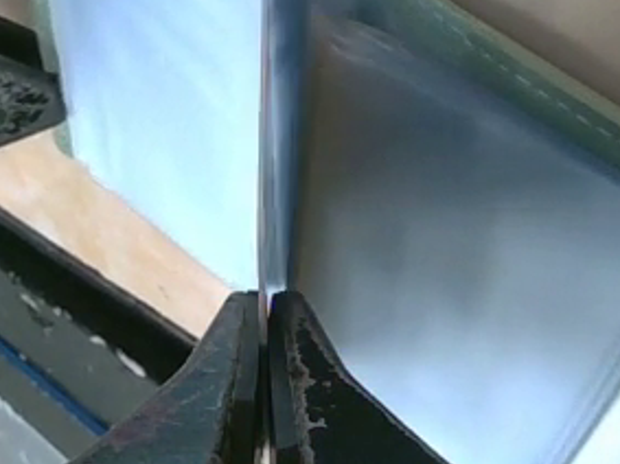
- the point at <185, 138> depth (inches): 7.3
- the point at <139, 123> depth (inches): 7.7
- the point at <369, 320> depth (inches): 6.9
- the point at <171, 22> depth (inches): 6.6
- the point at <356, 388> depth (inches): 4.0
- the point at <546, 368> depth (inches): 5.8
